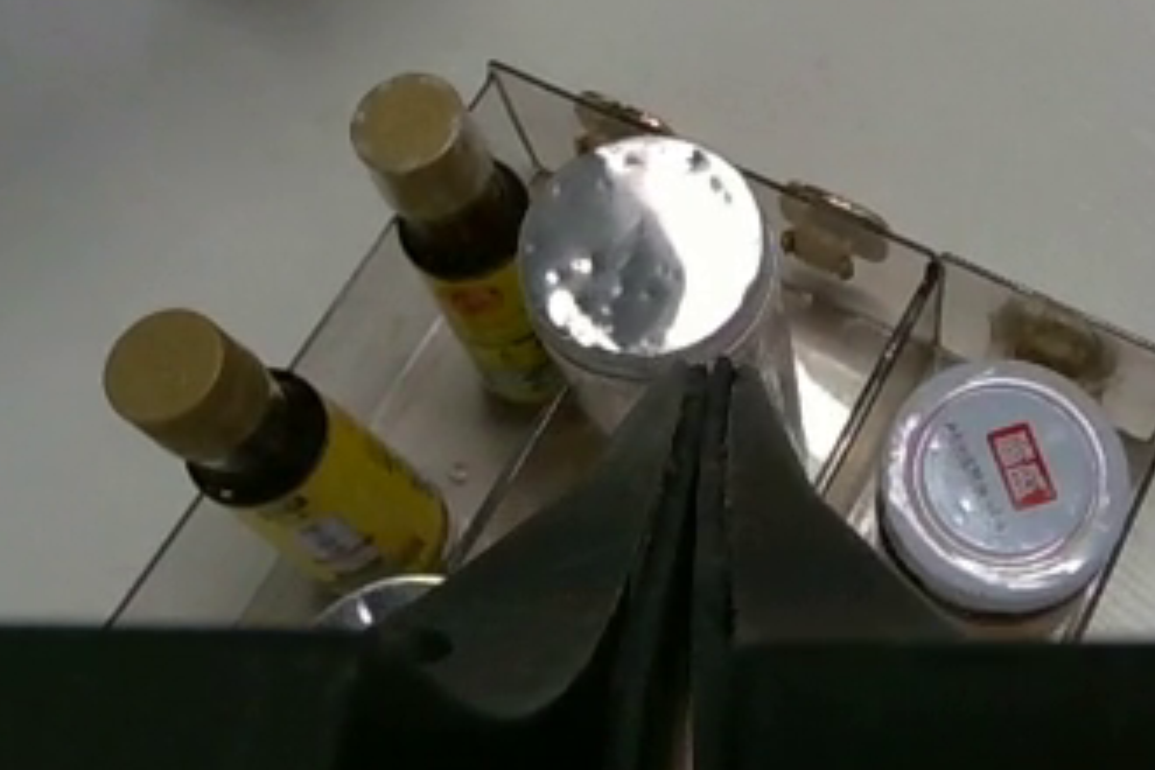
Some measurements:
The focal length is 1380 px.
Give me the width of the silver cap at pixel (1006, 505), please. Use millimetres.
60 millimeters
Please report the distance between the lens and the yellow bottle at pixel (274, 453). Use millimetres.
330 millimeters
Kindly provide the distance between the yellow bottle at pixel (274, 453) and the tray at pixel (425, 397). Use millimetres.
132 millimeters
